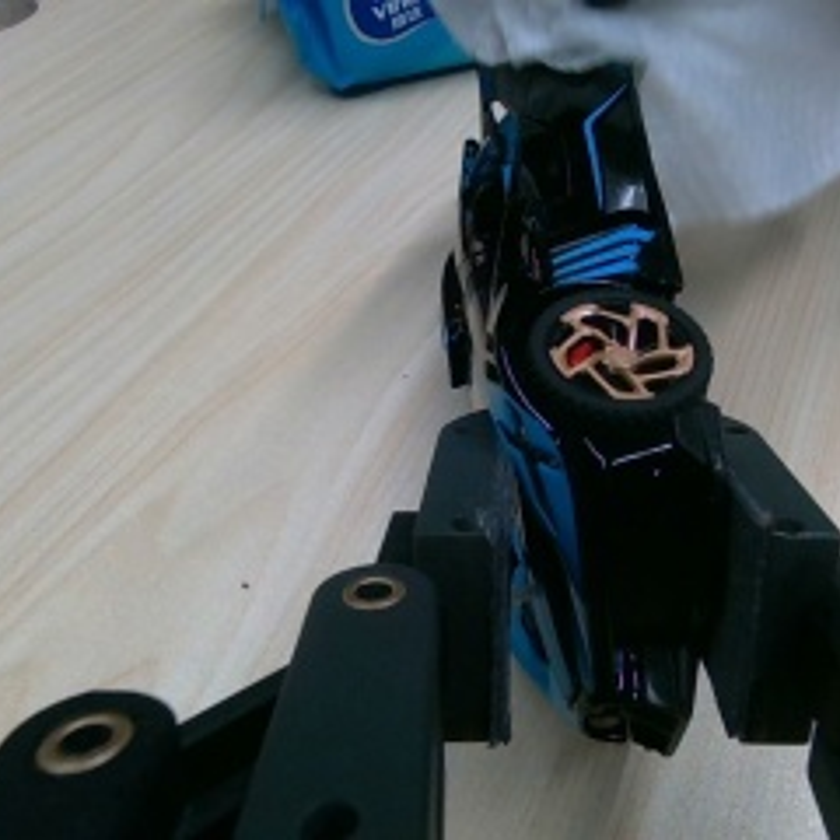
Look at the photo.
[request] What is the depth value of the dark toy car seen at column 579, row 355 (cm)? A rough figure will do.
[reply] The distance between the camera and the dark toy car seen at column 579, row 355 comes out to 8 cm.
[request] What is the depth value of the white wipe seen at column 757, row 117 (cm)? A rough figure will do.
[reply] The distance between the camera and the white wipe seen at column 757, row 117 comes out to 15 cm.
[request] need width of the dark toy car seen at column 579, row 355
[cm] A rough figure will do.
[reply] The span of the dark toy car seen at column 579, row 355 from edge to edge is 2 cm.
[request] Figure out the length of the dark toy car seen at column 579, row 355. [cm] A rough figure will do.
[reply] The longest side of the dark toy car seen at column 579, row 355 is approximately 9 cm.
